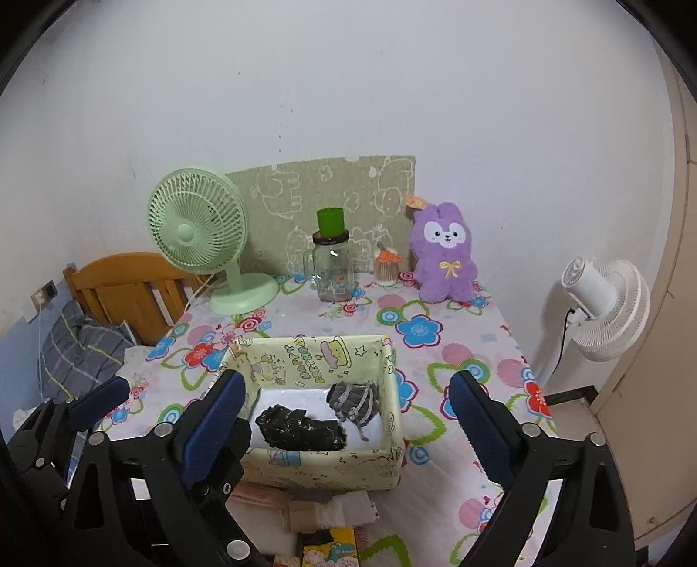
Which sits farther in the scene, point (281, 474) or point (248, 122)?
point (248, 122)

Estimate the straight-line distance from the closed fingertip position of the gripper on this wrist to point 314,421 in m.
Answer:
0.177

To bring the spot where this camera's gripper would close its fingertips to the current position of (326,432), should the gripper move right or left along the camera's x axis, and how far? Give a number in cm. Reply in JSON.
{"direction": "left", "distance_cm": 2.2}

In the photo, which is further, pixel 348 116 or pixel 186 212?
pixel 348 116

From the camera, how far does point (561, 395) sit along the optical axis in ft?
3.012

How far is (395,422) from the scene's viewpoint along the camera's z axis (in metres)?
0.206

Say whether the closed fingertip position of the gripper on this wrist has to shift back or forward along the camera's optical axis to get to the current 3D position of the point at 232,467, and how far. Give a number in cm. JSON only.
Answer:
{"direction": "back", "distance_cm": 4.8}

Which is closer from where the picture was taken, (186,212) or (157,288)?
(186,212)

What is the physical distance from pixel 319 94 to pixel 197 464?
2.068 feet

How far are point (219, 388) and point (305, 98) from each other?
0.602 meters

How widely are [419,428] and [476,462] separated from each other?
0.085 metres

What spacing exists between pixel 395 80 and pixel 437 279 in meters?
0.441

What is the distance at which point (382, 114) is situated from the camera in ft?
1.551

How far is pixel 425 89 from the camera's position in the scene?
0.427m

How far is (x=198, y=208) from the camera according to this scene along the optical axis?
0.382m

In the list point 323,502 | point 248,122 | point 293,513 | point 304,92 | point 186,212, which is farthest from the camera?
point 248,122

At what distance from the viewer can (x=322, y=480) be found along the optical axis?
0.209 metres

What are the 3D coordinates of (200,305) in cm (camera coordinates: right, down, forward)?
(-36.1, 1.5, 59.6)

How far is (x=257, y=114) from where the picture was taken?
0.483 m

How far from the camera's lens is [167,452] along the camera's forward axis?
0.057 metres

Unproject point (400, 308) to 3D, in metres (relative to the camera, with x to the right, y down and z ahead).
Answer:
(0.106, 0.018, 0.524)

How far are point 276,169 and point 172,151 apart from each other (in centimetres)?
32.0

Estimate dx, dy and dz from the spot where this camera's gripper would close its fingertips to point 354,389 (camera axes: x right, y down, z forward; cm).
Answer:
(0.8, 7.2, 17.9)

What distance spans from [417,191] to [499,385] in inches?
17.18

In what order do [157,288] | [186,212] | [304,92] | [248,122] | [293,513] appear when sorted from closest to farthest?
[293,513], [186,212], [304,92], [248,122], [157,288]

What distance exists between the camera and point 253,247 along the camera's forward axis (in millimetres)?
664

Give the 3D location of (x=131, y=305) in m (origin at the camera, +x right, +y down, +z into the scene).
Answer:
(-0.815, 0.026, 0.780)
